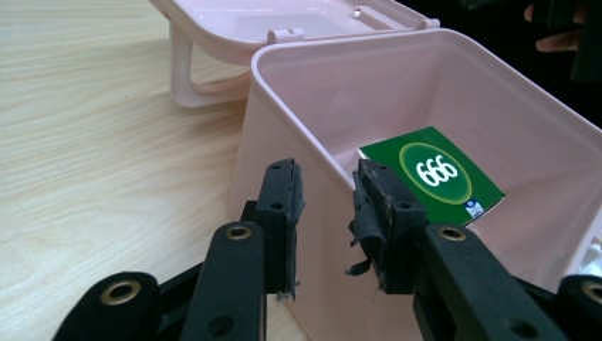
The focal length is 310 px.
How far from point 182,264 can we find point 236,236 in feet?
0.52

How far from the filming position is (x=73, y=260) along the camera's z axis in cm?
18.7

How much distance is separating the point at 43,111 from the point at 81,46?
96mm

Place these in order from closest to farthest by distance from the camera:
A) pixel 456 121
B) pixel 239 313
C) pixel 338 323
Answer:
pixel 239 313
pixel 338 323
pixel 456 121

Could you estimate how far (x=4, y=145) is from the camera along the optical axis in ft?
0.72

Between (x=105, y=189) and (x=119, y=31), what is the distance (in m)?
0.21

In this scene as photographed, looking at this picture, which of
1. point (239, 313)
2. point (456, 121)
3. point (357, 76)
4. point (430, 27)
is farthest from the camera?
point (456, 121)

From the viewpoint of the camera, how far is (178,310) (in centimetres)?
6.5

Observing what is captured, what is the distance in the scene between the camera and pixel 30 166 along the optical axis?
21.4 cm

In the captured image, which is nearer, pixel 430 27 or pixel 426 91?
pixel 430 27

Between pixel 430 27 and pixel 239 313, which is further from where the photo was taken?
pixel 430 27

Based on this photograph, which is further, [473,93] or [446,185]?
[473,93]

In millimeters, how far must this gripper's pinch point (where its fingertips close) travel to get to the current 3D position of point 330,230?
32

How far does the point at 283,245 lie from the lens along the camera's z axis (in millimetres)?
77

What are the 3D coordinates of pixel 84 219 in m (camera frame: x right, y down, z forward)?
(-0.144, 0.032, 0.203)

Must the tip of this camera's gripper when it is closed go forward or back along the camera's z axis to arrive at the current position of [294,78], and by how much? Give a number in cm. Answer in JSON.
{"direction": "forward", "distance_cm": 9.3}

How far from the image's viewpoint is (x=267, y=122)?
15.9 centimetres

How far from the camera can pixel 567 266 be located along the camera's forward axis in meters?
0.14

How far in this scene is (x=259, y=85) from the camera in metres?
0.15

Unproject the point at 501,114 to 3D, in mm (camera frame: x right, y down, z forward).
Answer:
(174, -49, 265)

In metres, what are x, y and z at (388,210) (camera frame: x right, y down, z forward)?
(0.022, 0.010, 0.079)

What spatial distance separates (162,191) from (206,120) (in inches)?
3.43

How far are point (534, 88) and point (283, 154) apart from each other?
0.719 feet

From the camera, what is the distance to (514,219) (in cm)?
27.5

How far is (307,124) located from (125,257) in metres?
0.16

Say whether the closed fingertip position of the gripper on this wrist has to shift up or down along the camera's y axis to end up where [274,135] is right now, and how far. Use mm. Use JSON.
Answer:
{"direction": "up", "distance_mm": 25}

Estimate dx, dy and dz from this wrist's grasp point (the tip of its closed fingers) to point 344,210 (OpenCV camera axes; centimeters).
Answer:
(0.7, 0.8, 0.6)
